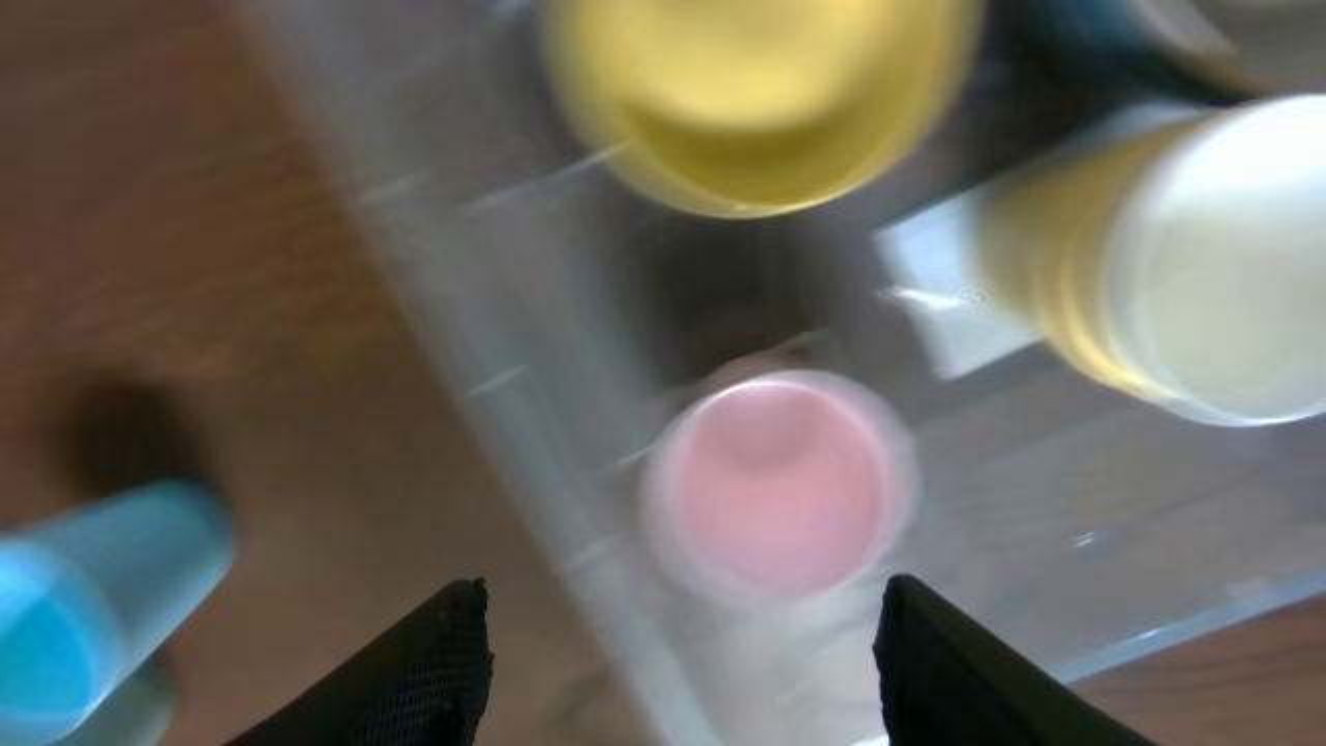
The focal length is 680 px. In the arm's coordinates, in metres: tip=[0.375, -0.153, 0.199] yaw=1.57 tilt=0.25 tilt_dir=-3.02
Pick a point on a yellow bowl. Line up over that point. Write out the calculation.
Yellow bowl: at (719, 173)
Spot straight below the gripper: (681, 354)
Error right in the picture ≈ 0.014 m
Error up in the picture ≈ 0.074 m
Picture right, in the arm's axes = (cos(yaw), sin(yaw)) = (cos(1.57), sin(1.57)) = (0.001, 1.000)
Picture up, in the arm's axes = (-sin(yaw), cos(yaw)) = (-1.000, 0.001)
Move = error right × picture right + error up × picture up = 0.014 × (0.001, 1.000) + 0.074 × (-1.000, 0.001) = (-0.074, 0.014) m
New position = tip + move = (0.375, -0.153) + (-0.074, 0.014) = (0.301, -0.139) m
Length of the move = √((-0.074)² + 0.014²) = 0.075 m
Lined up before moving (within 0.02 m)? 0.075 ≥ 0.02, so no
